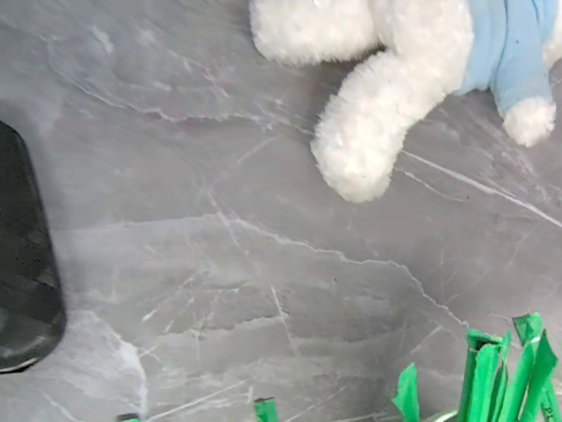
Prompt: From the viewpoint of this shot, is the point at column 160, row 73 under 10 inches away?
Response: No

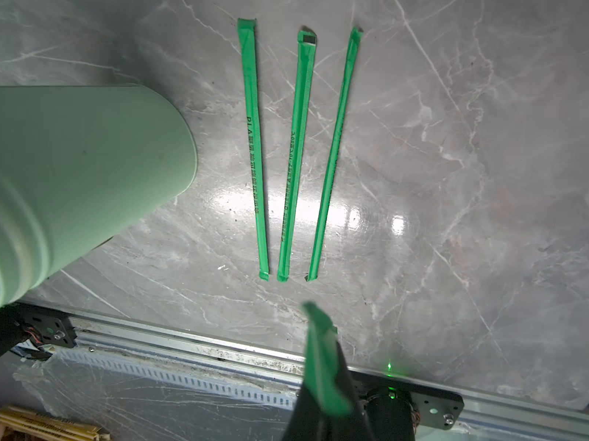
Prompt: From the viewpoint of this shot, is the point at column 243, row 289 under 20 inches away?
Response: Yes

